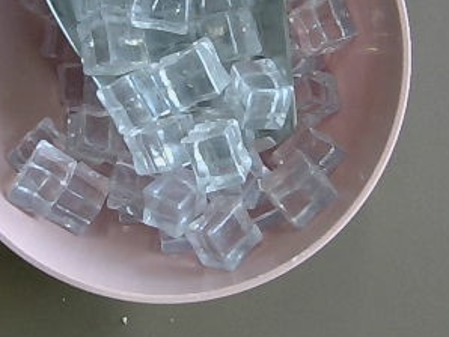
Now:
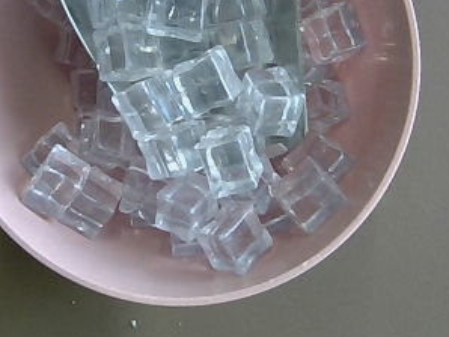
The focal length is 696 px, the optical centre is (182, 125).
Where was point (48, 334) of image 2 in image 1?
[38, 332]
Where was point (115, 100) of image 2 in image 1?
[100, 94]
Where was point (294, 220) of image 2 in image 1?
[284, 214]
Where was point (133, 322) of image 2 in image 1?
[124, 319]
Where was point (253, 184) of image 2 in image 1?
[241, 178]
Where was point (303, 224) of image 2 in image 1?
[293, 219]
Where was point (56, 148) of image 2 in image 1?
[41, 144]
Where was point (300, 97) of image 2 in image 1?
[288, 89]
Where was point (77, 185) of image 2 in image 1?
[63, 182]
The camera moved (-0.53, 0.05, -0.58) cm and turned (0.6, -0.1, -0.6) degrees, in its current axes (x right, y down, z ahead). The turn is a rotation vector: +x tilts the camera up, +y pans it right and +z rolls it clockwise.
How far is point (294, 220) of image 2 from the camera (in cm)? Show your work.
Same point in image 1: (284, 214)
Lens distortion: small
Corrected for the turn = (284, 214) rotated by (-0.6, 0.1, 0.6) degrees = (284, 223)
Shift in x = 284 - 294 = -10 px
Pixels from centre = 284 - 182 = 102 px
Depth = (focal length × move right - pixels from centre × move ahead) / shift = (696 × (-0.53) - 102 × (-0.58)) / (-10) = (-368.88 - (-59.16)) / (-10) = -309.72 / (-10) = 31.0 cm
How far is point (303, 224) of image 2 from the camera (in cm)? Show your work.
Same point in image 1: (293, 219)
Lens distortion: small
Corrected for the turn = (293, 219) rotated by (-0.6, 0.1, 0.6) degrees = (293, 228)
Shift in x = 293 - 303 = -10 px
Pixels from centre = 293 - 182 = 111 px
Depth = (focal length × move right - pixels from centre × move ahead) / shift = (696 × (-0.53) - 111 × (-0.58)) / (-10) = (-368.88 - (-64.38)) / (-10) = -304.5 / (-10) = 30.4 cm
